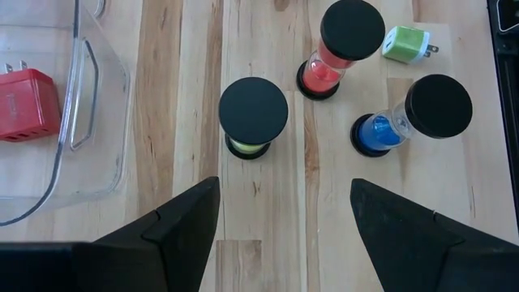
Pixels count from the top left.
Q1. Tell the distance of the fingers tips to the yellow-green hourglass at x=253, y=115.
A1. 0.077 m

